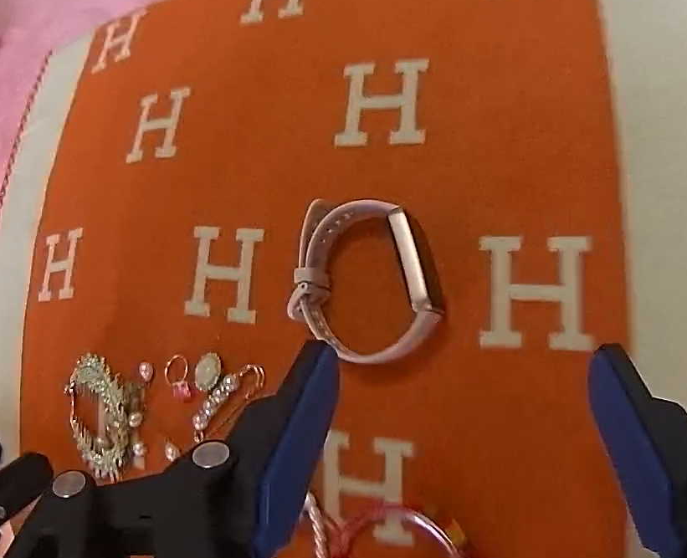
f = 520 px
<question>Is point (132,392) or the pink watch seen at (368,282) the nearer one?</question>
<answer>the pink watch seen at (368,282)</answer>
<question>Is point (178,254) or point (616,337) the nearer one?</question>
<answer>point (616,337)</answer>
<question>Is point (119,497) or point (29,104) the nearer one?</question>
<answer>point (119,497)</answer>
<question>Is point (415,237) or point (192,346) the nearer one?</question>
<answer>point (415,237)</answer>
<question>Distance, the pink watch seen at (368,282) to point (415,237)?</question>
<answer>27 millimeters</answer>
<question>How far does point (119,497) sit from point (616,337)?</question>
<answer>161 millimeters</answer>
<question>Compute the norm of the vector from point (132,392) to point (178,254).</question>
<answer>75 millimeters</answer>
